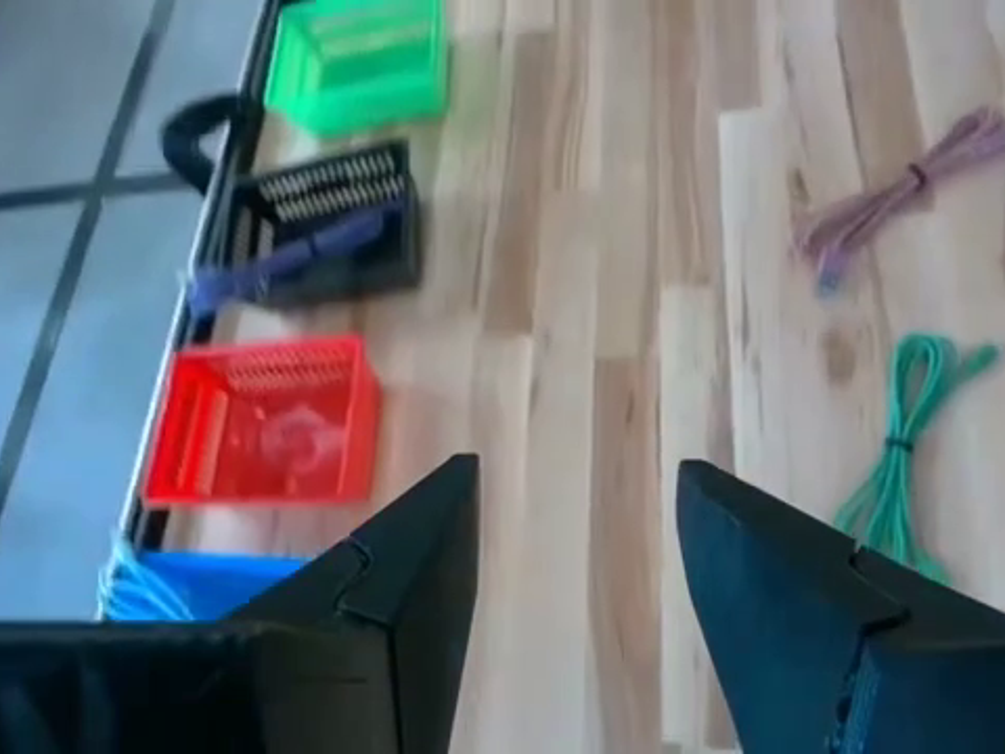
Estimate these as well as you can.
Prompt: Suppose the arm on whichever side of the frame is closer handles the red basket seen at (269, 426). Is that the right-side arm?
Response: no

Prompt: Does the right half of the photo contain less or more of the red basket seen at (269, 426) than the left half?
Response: less

